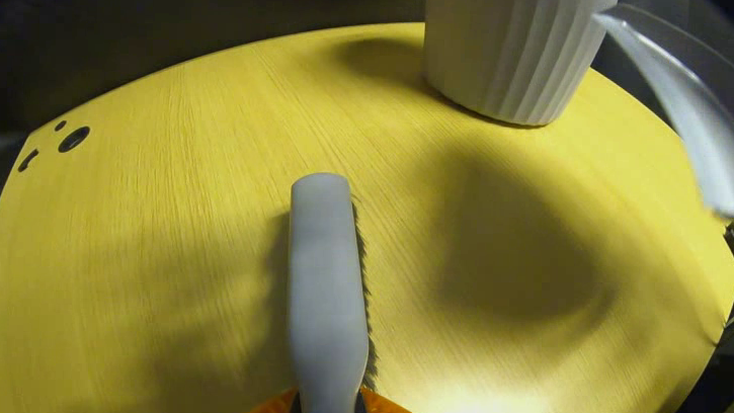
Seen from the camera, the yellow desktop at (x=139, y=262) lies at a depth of 15.0 centimetres.
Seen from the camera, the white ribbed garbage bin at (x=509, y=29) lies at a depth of 17.1 centimetres.
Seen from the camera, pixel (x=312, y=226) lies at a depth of 13.8 centimetres.
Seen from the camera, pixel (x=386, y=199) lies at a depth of 18.8 centimetres.
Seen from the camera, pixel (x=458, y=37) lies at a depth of 20.3 centimetres.
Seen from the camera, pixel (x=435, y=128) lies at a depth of 23.1 centimetres.
